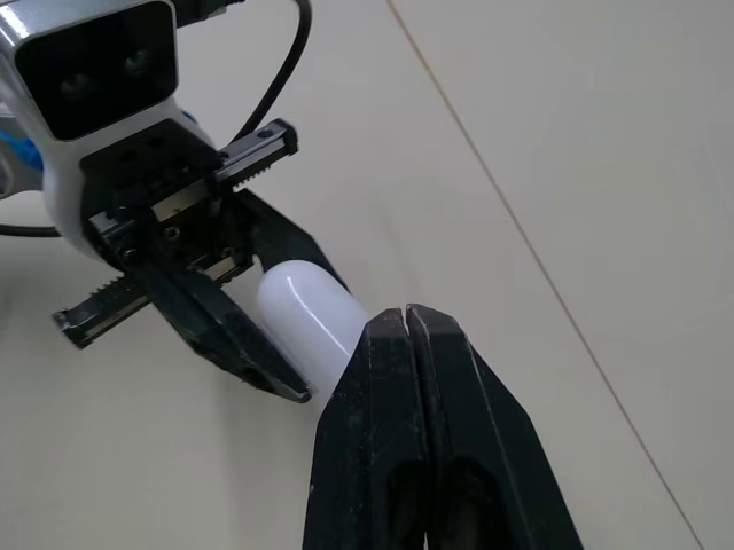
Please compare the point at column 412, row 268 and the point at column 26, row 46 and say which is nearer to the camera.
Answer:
the point at column 26, row 46
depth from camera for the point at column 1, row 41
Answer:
10.5 cm
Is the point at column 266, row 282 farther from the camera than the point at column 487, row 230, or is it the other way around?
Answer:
the point at column 487, row 230
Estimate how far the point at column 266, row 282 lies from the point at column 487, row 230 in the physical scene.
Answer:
22.3 cm
